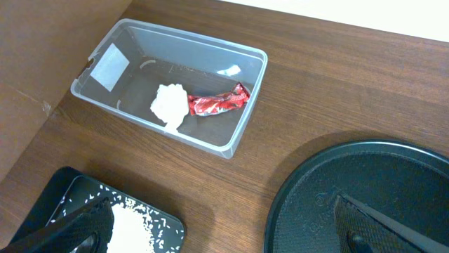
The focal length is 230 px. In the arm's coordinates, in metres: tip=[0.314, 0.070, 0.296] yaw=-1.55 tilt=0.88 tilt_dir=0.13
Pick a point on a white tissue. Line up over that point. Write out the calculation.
White tissue: at (170, 105)
Going straight down, the gripper lands at: (249, 222)
Error right in the picture: about -0.144 m
Error up in the picture: about 0.209 m
Picture right, in the arm's axes = (cos(yaw), sin(yaw)) = (cos(-1.55), sin(-1.55)) = (0.021, -1.000)
Picture up, in the arm's axes = (-sin(yaw), cos(yaw)) = (1.000, 0.021)
Move = error right * picture right + error up * picture up = -0.144 * (0.021, -1.000) + 0.209 * (1.000, 0.021) = (0.206, 0.148) m
New position = tip + move = (0.314, 0.070) + (0.206, 0.148) = (0.520, 0.218) m
Distance to move = sqrt(0.206^2 + 0.148^2) = 0.254 m
Lined up already (within 0.02 m)? 0.254 >= 0.02, so no
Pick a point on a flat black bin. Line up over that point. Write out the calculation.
Flat black bin: at (161, 232)
Going straight down, the gripper lands at: (249, 222)
Error right in the picture: about -0.145 m
Error up in the picture: about -0.015 m
Picture right, in the arm's axes = (cos(yaw), sin(yaw)) = (cos(-1.55), sin(-1.55)) = (0.021, -1.000)
Picture up, in the arm's axes = (-sin(yaw), cos(yaw)) = (1.000, 0.021)
Move = error right * picture right + error up * picture up = -0.145 * (0.021, -1.000) + (-0.015) * (1.000, 0.021) = (-0.018, 0.145) m
New position = tip + move = (0.314, 0.070) + (-0.018, 0.145) = (0.296, 0.215) m
Distance to move = sqrt((-0.018)^2 + 0.145^2) = 0.146 m
Lined up already (within 0.02 m)? 0.146 >= 0.02, so no
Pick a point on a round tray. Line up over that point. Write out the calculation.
Round tray: at (365, 190)
Going straight down, the gripper lands at: (249, 222)
Error right in the picture: about 0.188 m
Error up in the picture: about 0.048 m
Picture right, in the arm's axes = (cos(yaw), sin(yaw)) = (cos(-1.55), sin(-1.55)) = (0.021, -1.000)
Picture up, in the arm's axes = (-sin(yaw), cos(yaw)) = (1.000, 0.021)
Move = error right * picture right + error up * picture up = 0.188 * (0.021, -1.000) + 0.048 * (1.000, 0.021) = (0.052, -0.187) m
New position = tip + move = (0.314, 0.070) + (0.052, -0.187) = (0.366, -0.117) m
Distance to move = sqrt(0.052^2 + (-0.187)^2) = 0.194 m
Lined up already (within 0.02 m)? 0.194 >= 0.02, so no
